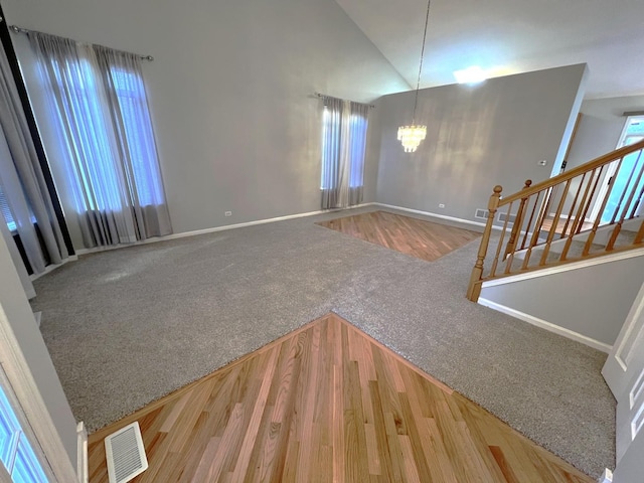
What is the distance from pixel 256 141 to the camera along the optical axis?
14.6ft

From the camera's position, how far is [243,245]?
3793mm

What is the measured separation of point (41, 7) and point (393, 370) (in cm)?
477

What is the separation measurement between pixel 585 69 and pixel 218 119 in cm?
566

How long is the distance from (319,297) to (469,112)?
4994 mm

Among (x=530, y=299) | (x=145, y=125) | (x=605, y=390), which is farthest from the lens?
(x=145, y=125)

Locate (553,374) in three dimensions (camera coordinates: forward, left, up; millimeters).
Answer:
(1692, -1558, -896)

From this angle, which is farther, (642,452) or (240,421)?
(240,421)

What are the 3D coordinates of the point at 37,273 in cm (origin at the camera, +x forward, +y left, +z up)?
(266, 300, -33)

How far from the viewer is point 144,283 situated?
2650mm

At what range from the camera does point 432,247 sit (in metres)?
3.97

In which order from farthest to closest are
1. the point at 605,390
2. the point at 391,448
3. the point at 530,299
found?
the point at 530,299, the point at 605,390, the point at 391,448

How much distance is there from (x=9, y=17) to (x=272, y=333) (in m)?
4.00

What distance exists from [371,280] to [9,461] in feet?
8.58

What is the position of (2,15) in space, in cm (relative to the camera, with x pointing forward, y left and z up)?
(241, 306, 216)

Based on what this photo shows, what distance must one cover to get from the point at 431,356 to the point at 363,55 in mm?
6153

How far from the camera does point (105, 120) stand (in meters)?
3.04

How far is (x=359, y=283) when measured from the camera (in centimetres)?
280

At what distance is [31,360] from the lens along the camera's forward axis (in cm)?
88

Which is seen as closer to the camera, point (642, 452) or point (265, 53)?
point (642, 452)

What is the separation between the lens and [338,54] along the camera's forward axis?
202 inches

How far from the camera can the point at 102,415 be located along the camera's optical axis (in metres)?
1.34

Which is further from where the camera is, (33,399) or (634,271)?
(634,271)
